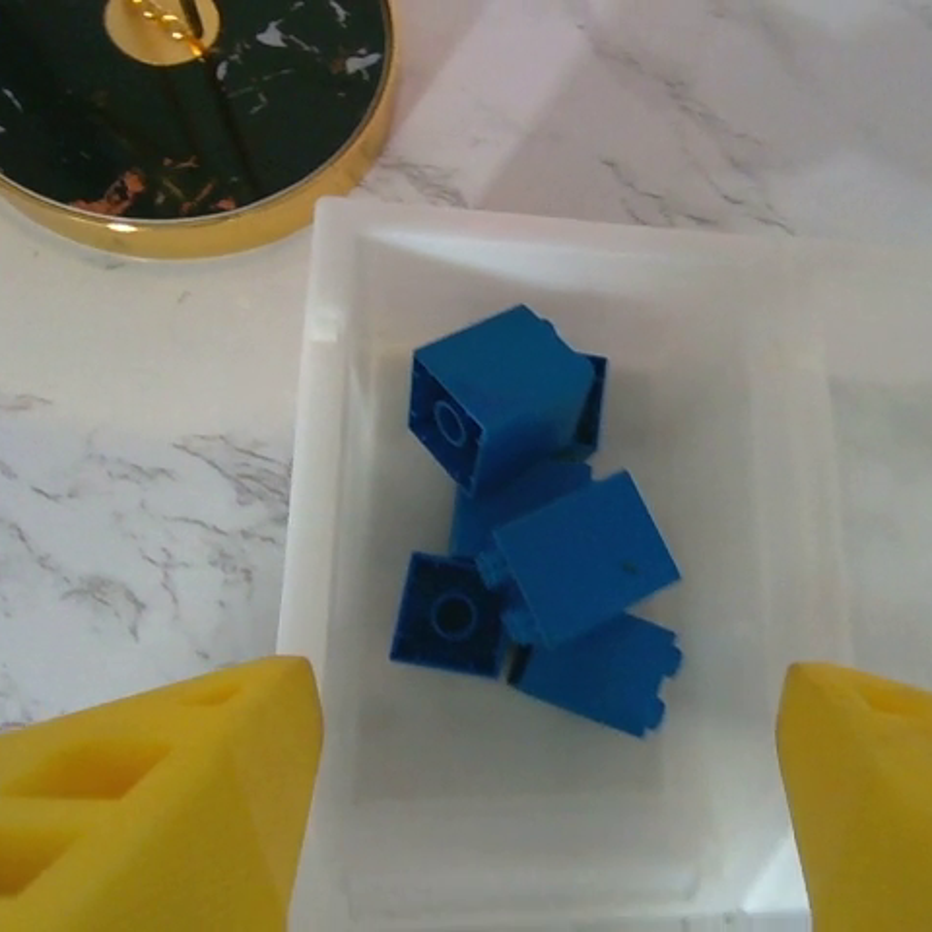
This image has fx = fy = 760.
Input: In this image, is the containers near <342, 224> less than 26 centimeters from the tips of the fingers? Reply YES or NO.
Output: YES
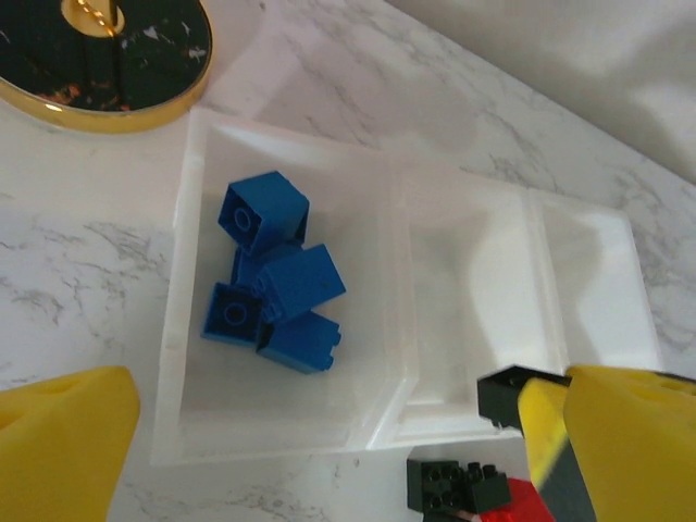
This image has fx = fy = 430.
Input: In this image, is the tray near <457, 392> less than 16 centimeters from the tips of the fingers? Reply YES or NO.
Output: NO
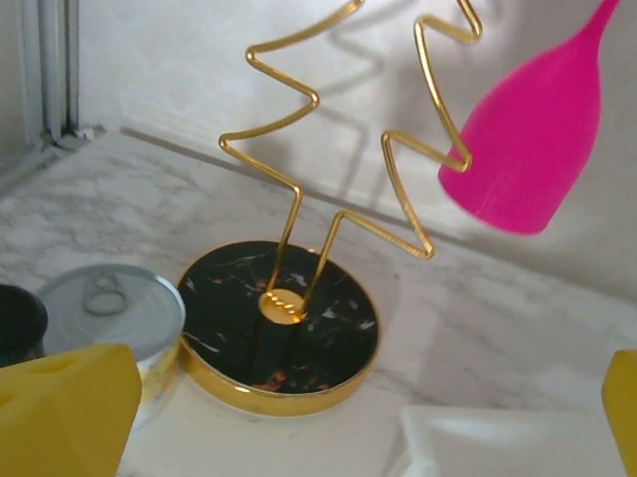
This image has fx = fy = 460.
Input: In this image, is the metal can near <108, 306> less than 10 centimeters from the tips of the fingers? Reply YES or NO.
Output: NO
